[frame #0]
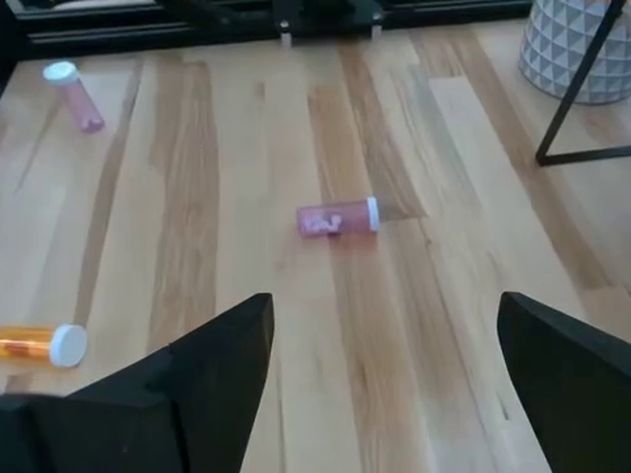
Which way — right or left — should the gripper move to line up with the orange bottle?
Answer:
left
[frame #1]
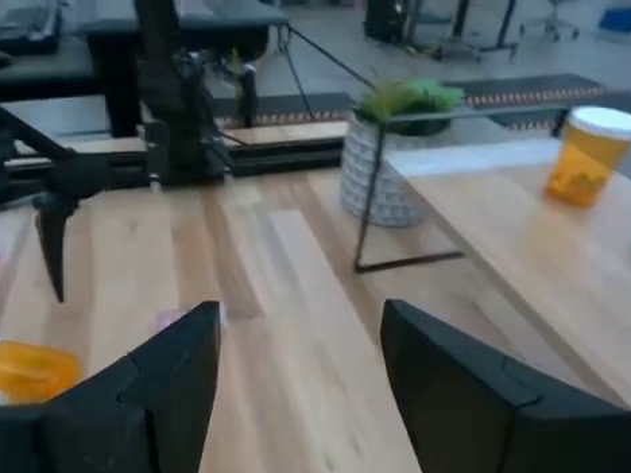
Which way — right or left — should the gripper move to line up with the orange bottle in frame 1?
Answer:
right
